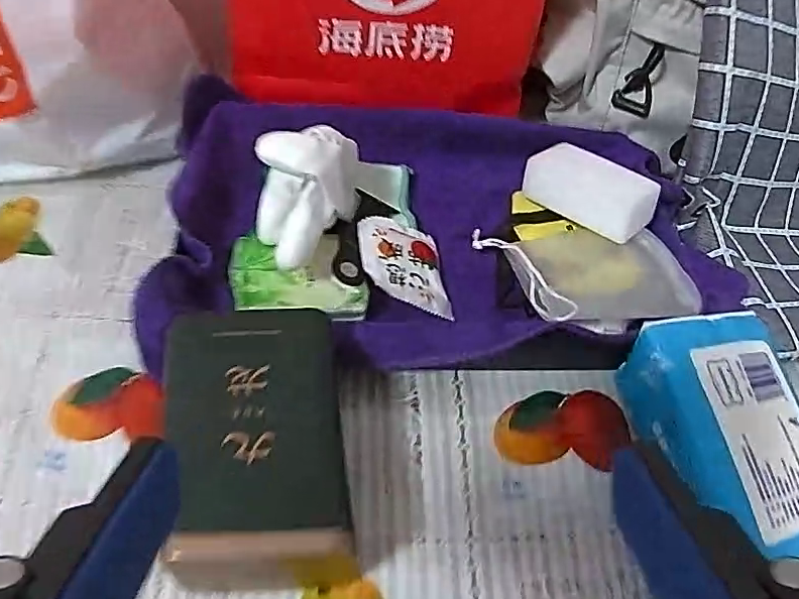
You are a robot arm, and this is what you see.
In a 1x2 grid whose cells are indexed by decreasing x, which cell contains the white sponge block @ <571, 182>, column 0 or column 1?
Column 0.
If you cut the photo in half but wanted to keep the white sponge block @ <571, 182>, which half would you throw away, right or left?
Left.
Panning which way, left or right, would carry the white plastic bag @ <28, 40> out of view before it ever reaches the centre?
Right.
